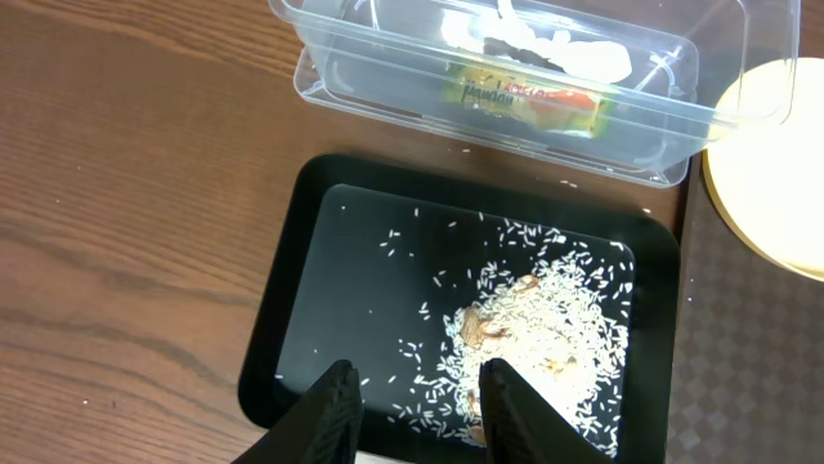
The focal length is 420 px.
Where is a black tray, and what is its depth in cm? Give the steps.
Position in the image: (296, 321)
Opposite edges: (266, 287), (669, 366)
Size in pixels = sqrt((669 - 266)**2 + (366 - 287)**2) = 411 px
Physical size ~ 28.6 cm
Depth = focal length * physical size / size in pixels = 420 * 28.6 / 411 = 29.2 cm
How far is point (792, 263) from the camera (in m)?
0.315
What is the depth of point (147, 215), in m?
0.329
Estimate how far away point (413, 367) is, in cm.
30.2
